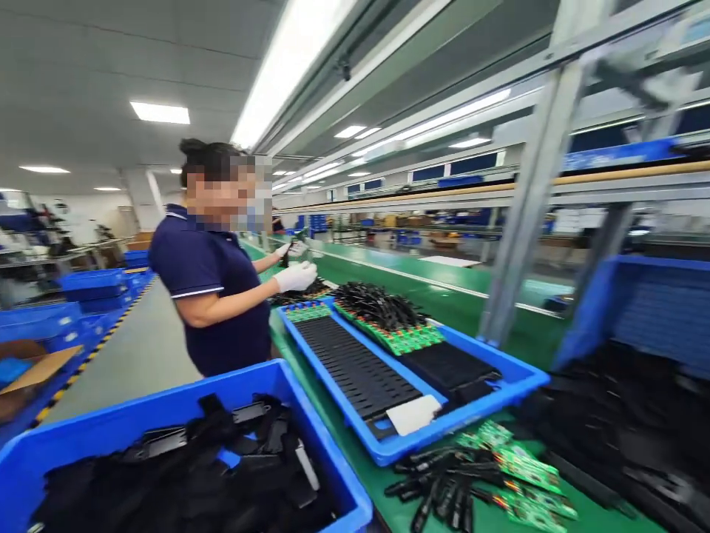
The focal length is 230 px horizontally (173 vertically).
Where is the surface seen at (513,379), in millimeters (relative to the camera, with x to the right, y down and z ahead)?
(302, 294, 525)

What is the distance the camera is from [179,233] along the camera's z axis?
45.3cm

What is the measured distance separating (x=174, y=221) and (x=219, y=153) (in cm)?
24.6

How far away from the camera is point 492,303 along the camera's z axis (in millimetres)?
557

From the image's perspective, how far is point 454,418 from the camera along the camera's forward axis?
0.38 meters

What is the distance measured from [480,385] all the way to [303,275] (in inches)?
18.15

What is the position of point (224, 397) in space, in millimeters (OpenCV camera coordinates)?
(-293, 394, 481)

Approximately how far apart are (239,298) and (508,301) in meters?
0.57

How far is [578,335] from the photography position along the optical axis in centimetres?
53.2

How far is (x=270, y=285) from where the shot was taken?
0.54 meters

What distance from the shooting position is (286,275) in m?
0.56

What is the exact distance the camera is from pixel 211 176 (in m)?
0.50

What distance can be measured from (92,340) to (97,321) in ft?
1.04

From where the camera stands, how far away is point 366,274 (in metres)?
1.52

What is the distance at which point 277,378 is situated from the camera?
1.771 ft

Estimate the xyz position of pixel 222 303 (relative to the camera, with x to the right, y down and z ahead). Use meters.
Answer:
(-0.295, 0.112, 0.477)
